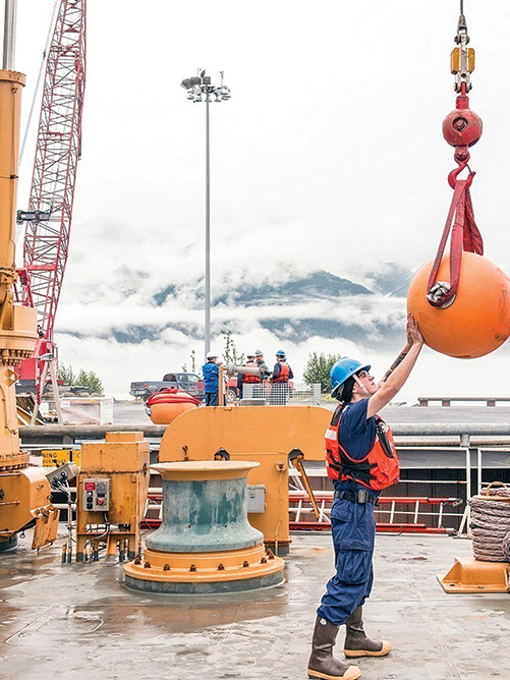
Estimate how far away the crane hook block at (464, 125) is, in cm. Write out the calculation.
Edge pixels: (441, 128), (482, 128)
Physical size ≈ 26.9 cm
Size in pixels = 482 - 441 = 41 px
Focal length ≈ 900 px
Distance from the camera = focal length × physical size / size in pixels = 900 × 26.9 / 41 = 590.5 cm
